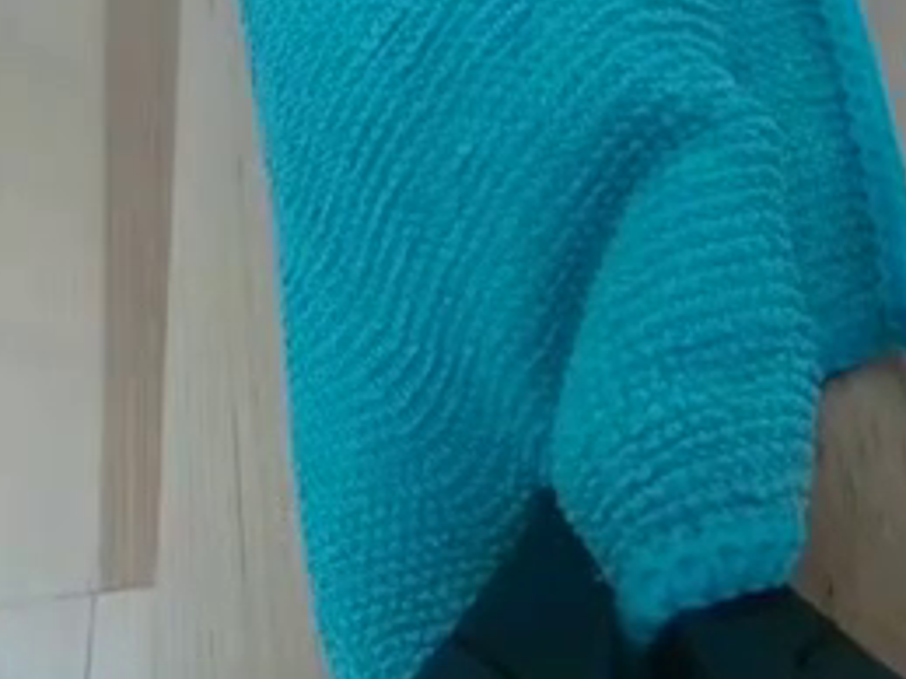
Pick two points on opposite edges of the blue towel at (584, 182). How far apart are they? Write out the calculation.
Actual size ≈ 6.1 cm
Endpoints: (279, 220), (897, 144)
Size in the image = √((897 - 279)² + (220 - 144)²) = 623 px
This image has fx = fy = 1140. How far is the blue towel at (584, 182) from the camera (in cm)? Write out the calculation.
Distance from the camera = focal length × actual size / size in the image = 1140 × 6.1 / 623 = 11.2 cm
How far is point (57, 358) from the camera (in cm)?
14.1
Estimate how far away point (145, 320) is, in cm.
13.8
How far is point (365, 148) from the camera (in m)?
0.11
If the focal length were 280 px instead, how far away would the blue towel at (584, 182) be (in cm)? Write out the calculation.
Distance from the camera = focal length × actual size / size in the image = 280 × 6.1 / 623 = 2.7 cm
